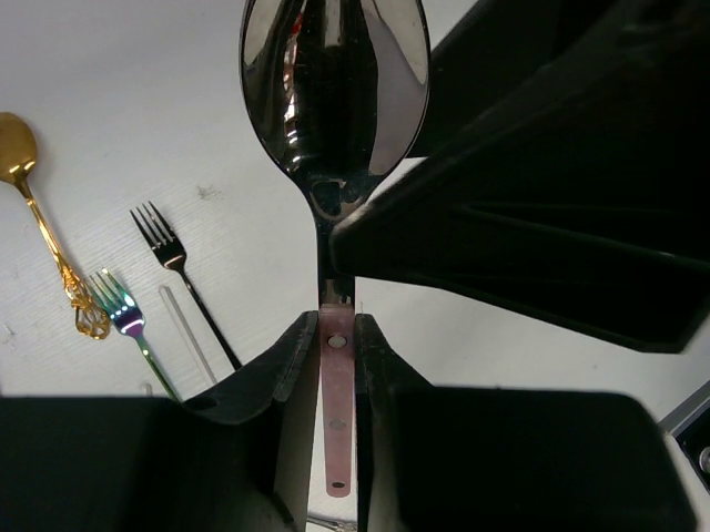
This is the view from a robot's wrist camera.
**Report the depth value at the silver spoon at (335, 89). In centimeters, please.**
Roughly 10.1 cm

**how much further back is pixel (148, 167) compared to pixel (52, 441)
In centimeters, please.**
Roughly 34.4 cm

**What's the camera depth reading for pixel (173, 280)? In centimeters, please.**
Roughly 37.4 cm

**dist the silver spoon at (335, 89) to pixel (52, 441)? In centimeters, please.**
Roughly 9.1 cm

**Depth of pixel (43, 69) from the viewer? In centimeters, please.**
Roughly 36.3 cm

